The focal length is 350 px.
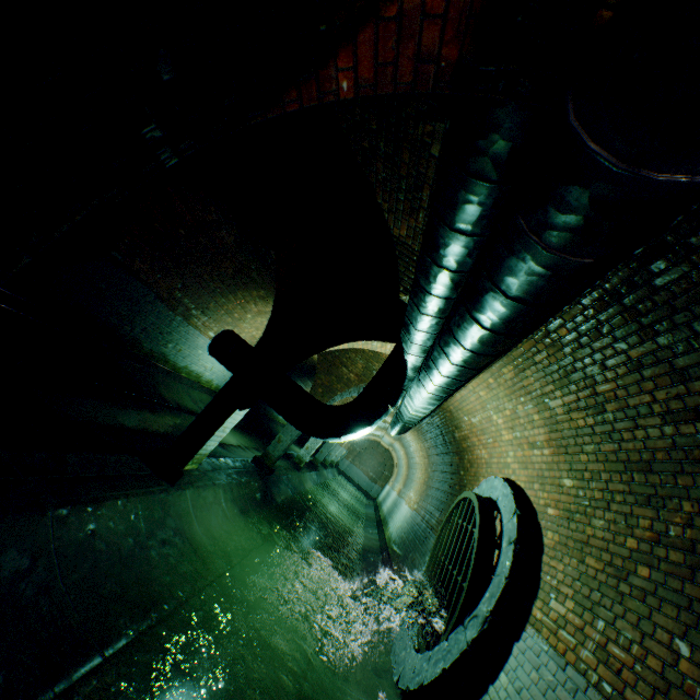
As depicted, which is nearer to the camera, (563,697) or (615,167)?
(615,167)

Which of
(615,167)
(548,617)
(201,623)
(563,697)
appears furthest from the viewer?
(201,623)

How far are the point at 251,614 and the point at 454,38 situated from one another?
6.22 m

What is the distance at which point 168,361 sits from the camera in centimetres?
1170

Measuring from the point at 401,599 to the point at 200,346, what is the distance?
32.5ft

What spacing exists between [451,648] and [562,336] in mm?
3999

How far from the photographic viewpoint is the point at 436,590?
6.04m

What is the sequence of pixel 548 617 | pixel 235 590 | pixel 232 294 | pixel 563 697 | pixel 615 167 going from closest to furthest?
1. pixel 615 167
2. pixel 563 697
3. pixel 548 617
4. pixel 235 590
5. pixel 232 294

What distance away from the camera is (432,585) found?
6320 millimetres

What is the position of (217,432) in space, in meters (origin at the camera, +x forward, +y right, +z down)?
(5.57, -2.11, 1.31)

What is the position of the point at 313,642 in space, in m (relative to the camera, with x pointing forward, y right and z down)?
(5.35, -0.56, 4.47)

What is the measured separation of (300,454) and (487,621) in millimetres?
11629

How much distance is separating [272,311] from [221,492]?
3623 mm

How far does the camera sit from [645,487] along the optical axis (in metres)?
3.03

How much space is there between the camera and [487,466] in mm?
7062

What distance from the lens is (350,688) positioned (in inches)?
183

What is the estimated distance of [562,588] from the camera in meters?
3.69

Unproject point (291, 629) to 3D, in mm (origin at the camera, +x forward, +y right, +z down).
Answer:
(5227, -874, 4173)

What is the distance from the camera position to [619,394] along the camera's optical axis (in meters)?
3.22

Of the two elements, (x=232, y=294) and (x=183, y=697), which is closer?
(x=183, y=697)

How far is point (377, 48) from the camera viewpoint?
1369 millimetres

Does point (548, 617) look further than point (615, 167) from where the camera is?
Yes

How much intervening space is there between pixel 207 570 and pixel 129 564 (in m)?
1.31
